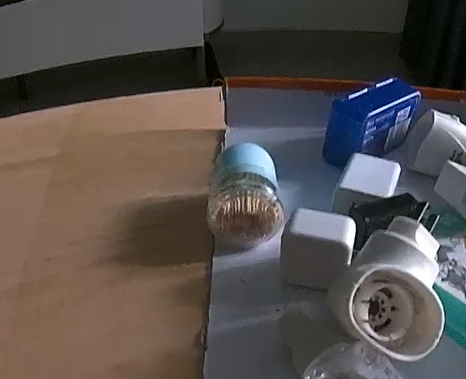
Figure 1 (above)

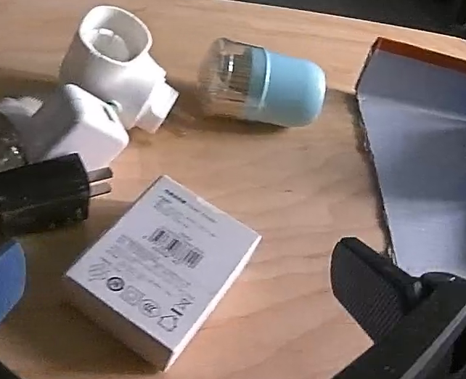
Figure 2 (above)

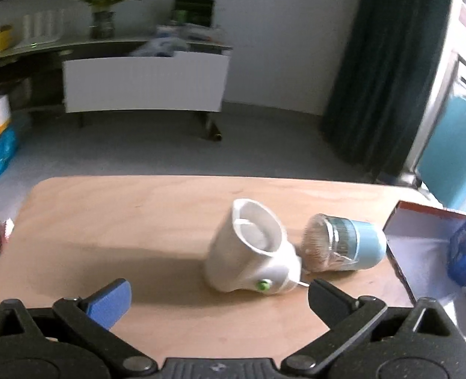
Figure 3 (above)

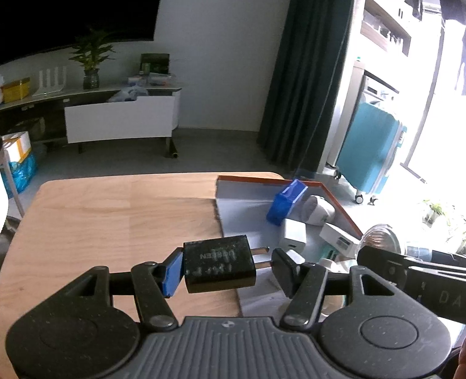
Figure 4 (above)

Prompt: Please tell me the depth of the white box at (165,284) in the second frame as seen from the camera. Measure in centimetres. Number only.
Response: 22.6

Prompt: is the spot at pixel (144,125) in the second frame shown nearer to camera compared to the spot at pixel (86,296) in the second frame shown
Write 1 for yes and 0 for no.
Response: 0

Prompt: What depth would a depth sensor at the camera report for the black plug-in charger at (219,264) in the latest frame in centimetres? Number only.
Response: 12.9

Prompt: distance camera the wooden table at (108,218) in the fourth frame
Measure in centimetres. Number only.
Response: 33.5

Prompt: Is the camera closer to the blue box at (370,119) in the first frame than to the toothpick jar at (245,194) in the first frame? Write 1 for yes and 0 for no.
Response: 0

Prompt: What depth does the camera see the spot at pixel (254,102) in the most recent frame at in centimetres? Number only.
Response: 165.2

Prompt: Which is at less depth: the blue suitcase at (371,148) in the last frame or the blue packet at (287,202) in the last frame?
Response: blue packet

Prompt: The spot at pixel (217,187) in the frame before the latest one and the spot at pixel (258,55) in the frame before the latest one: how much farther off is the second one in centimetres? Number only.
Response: 105.1

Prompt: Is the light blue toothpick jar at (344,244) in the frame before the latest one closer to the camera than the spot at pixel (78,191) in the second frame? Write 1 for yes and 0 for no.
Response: 1

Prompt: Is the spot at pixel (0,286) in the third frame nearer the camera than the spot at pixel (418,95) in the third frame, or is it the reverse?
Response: spot at pixel (0,286) in the third frame

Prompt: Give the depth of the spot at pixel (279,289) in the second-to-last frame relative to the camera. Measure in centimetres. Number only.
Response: 18.3

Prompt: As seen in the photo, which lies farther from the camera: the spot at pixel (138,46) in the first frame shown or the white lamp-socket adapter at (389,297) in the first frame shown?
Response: spot at pixel (138,46) in the first frame shown

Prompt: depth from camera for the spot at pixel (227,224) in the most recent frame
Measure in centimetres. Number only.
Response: 37.5

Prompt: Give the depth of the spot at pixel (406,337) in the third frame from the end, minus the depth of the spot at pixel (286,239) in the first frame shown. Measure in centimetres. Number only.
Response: -18.3

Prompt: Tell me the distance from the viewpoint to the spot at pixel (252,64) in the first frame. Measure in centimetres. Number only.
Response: 156.3

